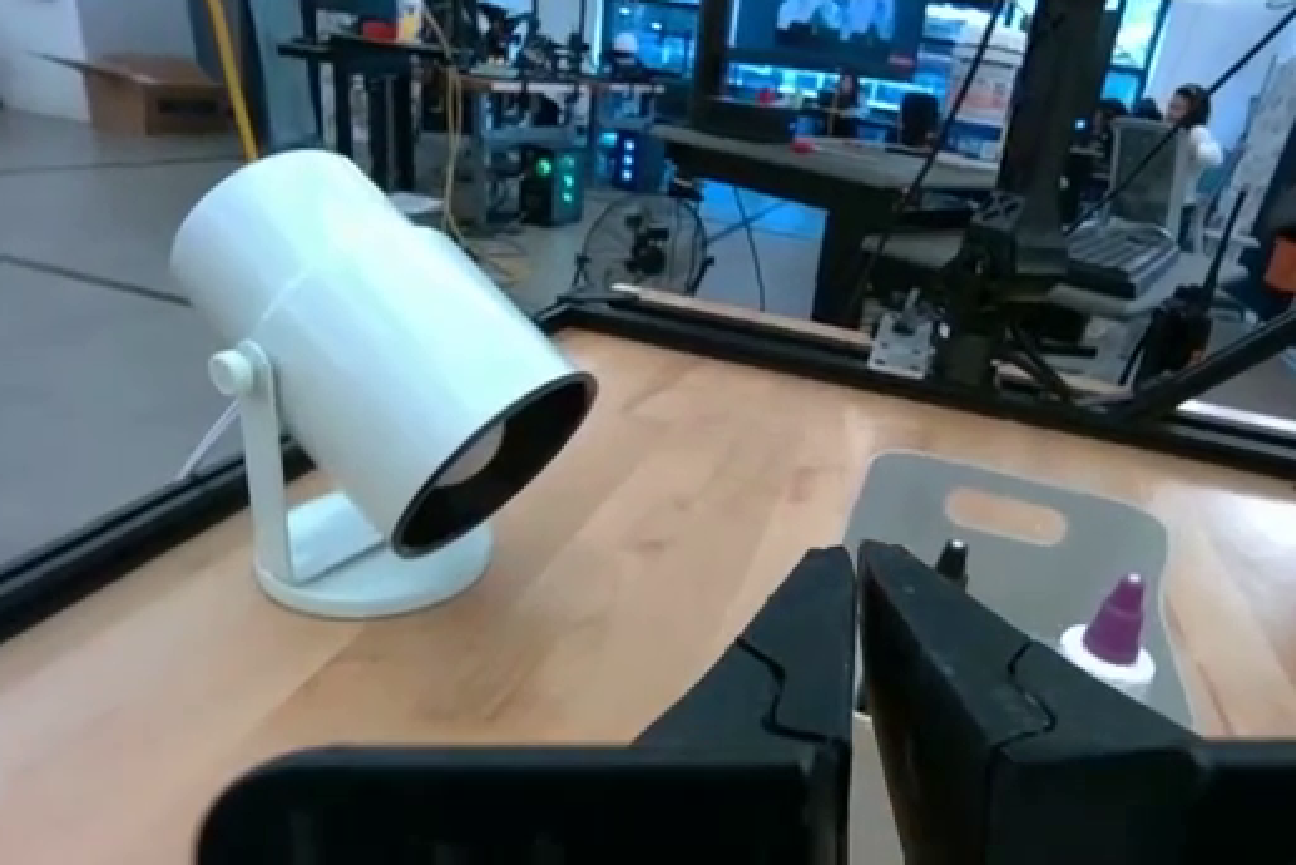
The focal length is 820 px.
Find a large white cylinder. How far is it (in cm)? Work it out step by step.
Location: (432, 392)
Opposite edges: (230, 175), (517, 490)
Size in pixels = sqrt((517 - 230)^2 + (490 - 175)^2) = 426 px
True size ≈ 17.3 cm
Depth = focal length * true size / size in pixels = 820 * 17.3 / 426 = 33.3 cm
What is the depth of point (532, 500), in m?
0.471
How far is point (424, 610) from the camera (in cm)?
36.8
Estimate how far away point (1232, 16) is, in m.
3.226
